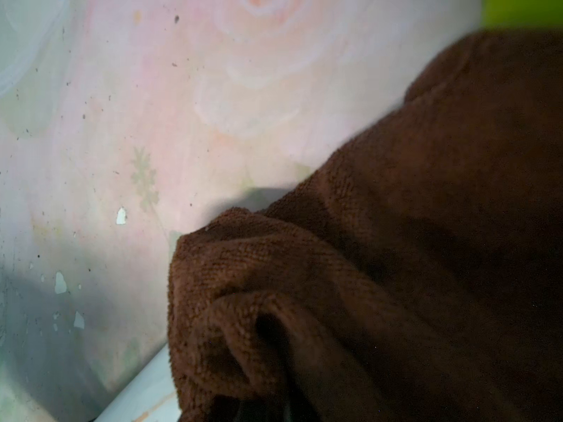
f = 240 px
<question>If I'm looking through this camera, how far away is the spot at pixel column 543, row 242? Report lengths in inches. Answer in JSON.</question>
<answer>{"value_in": 2.8}</answer>
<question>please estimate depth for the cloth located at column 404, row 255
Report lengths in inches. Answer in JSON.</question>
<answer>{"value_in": 3.2}</answer>
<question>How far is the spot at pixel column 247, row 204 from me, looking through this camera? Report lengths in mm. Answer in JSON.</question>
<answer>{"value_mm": 107}</answer>
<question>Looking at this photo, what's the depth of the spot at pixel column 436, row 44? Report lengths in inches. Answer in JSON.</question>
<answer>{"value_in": 3.1}</answer>
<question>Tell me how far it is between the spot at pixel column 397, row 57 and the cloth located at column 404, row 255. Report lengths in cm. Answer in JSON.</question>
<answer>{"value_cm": 6.1}</answer>
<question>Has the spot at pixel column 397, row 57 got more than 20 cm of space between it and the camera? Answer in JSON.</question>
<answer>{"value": false}</answer>
